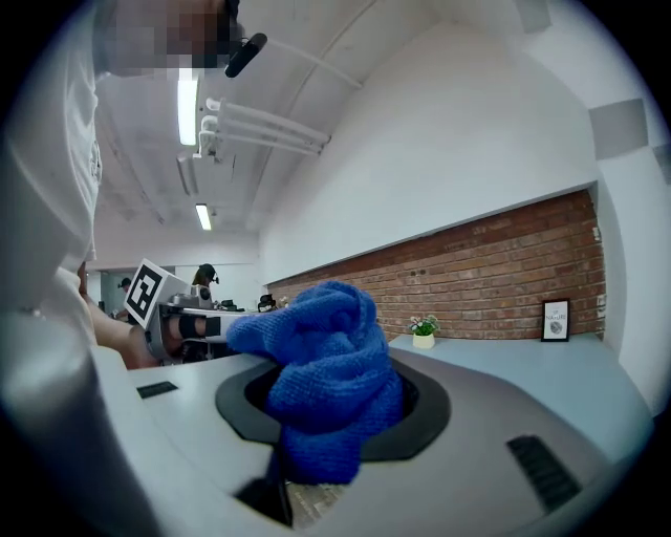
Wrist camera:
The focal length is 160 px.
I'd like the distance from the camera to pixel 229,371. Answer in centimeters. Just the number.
6.2
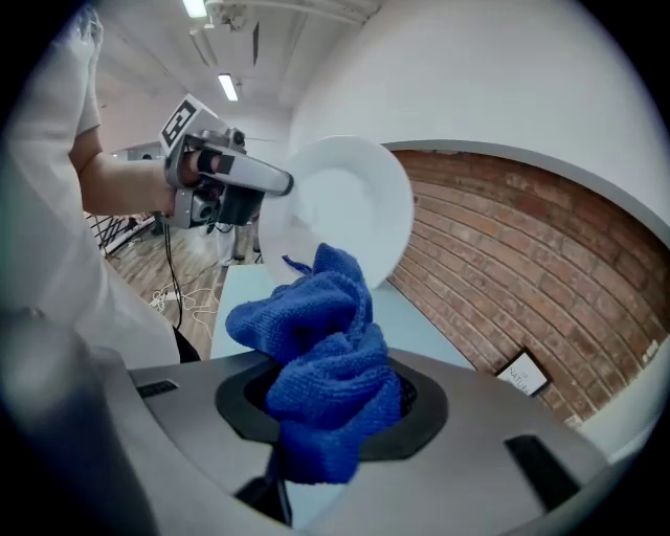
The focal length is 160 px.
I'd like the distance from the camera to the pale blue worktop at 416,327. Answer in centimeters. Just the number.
57.8
